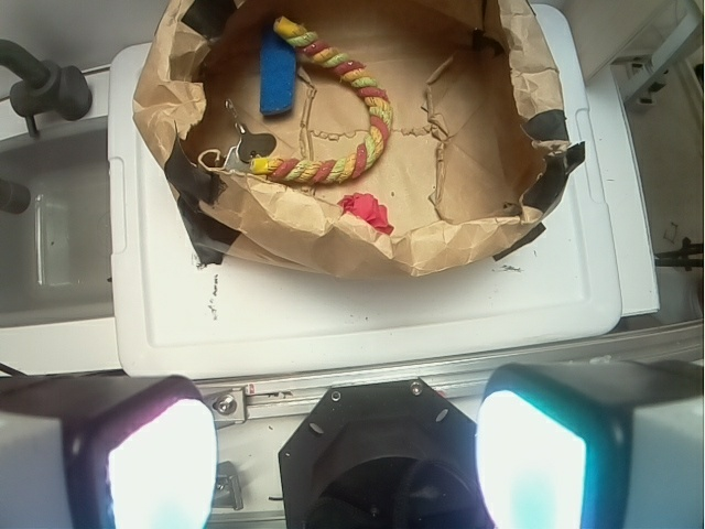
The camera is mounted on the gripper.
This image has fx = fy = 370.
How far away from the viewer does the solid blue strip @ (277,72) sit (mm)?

roughly 294 millimetres

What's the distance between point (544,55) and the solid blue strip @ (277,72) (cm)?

roughly 19.8 centimetres

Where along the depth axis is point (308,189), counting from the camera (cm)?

roughly 30.3 centimetres

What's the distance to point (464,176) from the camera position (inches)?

roughly 12.1 inches

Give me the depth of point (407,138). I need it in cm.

roughly 31.1 centimetres

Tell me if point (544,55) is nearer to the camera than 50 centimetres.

yes

